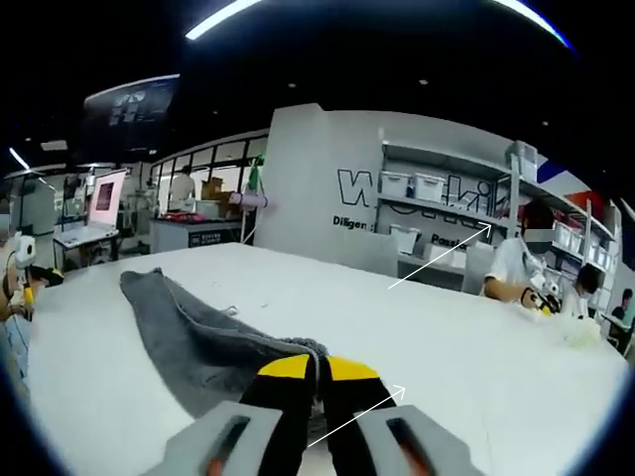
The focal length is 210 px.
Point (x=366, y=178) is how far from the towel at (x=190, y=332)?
roughly 262.0 centimeters
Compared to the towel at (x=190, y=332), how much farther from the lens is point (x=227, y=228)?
Around 225.4 centimeters deeper.
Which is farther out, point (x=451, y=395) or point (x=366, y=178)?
Point (x=366, y=178) is the more distant one.
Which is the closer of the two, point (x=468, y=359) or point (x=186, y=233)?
Closer: point (x=468, y=359)
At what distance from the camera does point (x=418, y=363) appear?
It's about 33.0 centimeters away.
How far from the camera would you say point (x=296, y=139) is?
Roughly 262.3 centimeters.
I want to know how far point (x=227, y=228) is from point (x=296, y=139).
Approximately 157.0 centimeters.
